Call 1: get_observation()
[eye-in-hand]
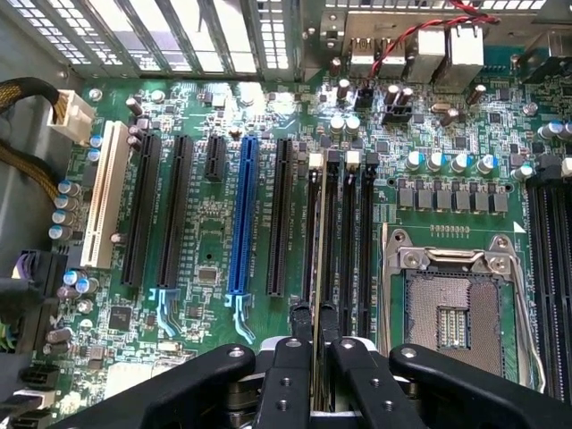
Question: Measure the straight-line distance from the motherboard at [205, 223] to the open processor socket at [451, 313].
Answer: ~0.145 m

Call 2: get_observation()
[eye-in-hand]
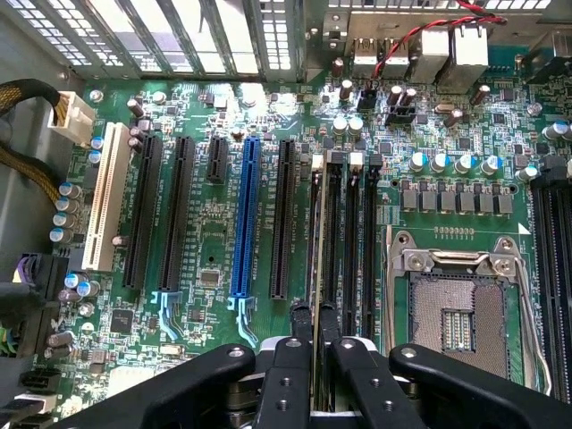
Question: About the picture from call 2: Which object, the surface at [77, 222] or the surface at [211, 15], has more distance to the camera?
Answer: the surface at [77, 222]

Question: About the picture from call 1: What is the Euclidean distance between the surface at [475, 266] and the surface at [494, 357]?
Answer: ~0.047 m

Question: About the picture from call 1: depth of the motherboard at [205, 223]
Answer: ~0.206 m

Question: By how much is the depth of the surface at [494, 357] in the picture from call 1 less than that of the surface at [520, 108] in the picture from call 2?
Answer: 0.027 m

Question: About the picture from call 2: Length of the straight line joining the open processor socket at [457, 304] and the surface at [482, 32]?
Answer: ~0.146 m

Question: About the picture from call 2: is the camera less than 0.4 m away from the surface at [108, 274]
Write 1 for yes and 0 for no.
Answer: 1

